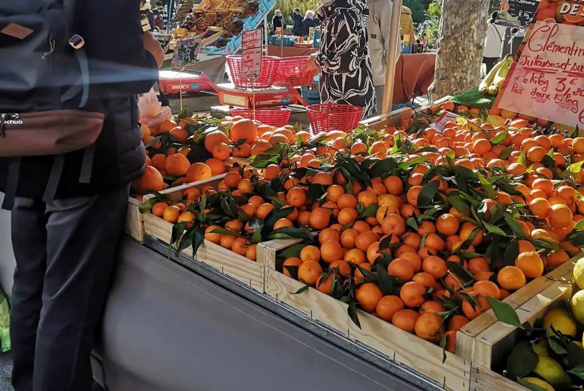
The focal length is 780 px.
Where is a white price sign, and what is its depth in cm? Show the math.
Location: (251, 53)
Edge pixels: (250, 78), (252, 29)
Apparent size = √((252 − 250)² + (78 − 29)²) = 49 px
Actual size ≈ 18.5 cm
Distance from the camera = focal length × actual size / apparent size = 780 × 18.5 / 49 = 294.5 cm
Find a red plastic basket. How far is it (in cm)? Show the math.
Location: (266, 116)
Edge pixels: (231, 112), (290, 118)
Apparent size = √((290 − 231)² + (118 − 112)²) = 59 px
Actual size ≈ 28.0 cm
Distance from the camera = focal length × actual size / apparent size = 780 × 28.0 / 59 = 370.2 cm
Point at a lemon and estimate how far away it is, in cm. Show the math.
Location: (552, 372)
Edge pixels: (537, 361), (568, 385)
Apparent size = √((568 − 537)² + (385 − 361)²) = 39 px
Actual size ≈ 8.4 cm
Distance from the camera = focal length × actual size / apparent size = 780 × 8.4 / 39 = 168.0 cm
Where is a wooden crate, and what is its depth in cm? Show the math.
Location: (214, 250)
Edge pixels: (144, 197), (263, 271)
Apparent size = √((263 − 144)² + (271 − 197)²) = 140 px
Actual size ≈ 36.4 cm
Distance from the camera = focal length × actual size / apparent size = 780 × 36.4 / 140 = 202.8 cm
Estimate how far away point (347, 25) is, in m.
3.781
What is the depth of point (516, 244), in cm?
186.5
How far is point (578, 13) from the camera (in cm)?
286.3
